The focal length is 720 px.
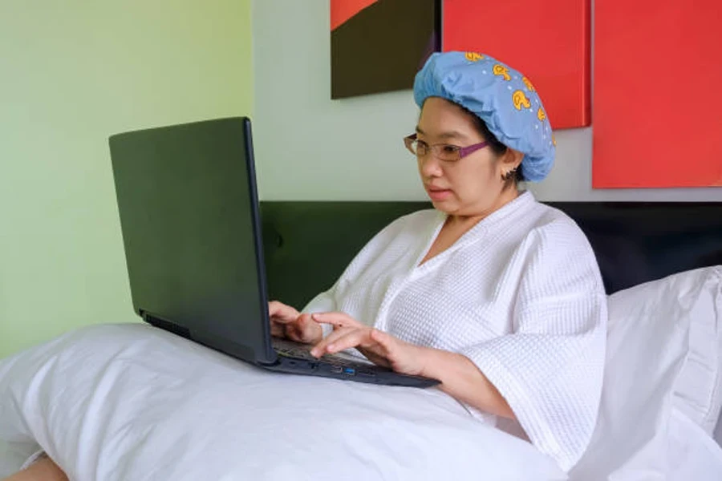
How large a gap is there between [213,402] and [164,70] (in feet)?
5.36

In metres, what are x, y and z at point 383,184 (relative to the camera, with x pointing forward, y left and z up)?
(1.89, -0.06, 0.15)

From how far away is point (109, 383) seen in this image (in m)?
0.92

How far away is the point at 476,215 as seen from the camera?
130cm

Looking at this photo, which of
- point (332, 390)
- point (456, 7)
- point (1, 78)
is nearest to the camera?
point (332, 390)

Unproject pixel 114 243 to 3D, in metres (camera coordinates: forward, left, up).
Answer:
(2.16, 0.74, -0.01)

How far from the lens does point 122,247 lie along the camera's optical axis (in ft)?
7.07

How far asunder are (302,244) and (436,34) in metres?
0.64

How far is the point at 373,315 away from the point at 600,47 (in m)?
0.63

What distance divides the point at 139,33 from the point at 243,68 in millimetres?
382

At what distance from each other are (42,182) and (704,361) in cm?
171

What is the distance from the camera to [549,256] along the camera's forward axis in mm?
1096

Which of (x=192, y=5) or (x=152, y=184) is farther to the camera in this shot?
(x=192, y=5)

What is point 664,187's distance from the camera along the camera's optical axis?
4.02ft

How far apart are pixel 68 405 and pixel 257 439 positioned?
341 mm

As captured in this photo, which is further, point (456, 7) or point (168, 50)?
point (168, 50)

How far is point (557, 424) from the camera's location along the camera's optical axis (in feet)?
3.25

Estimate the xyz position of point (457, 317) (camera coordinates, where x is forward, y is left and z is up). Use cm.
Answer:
(112, -15, -12)

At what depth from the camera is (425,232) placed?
139cm

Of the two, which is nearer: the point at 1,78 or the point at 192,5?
the point at 1,78

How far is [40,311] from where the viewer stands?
6.63 ft

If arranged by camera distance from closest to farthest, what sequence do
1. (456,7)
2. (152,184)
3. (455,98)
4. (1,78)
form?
(152,184) < (455,98) < (456,7) < (1,78)

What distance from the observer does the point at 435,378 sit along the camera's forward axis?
38.7 inches
